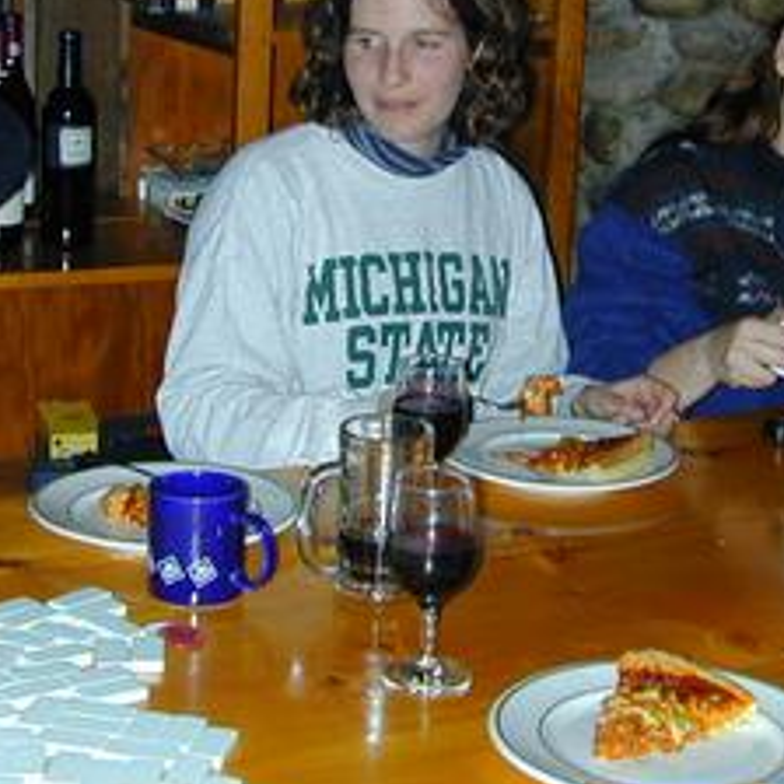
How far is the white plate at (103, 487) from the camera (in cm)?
191.1
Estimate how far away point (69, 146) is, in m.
3.314
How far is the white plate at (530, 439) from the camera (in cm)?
212.7
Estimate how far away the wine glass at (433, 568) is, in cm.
158.8
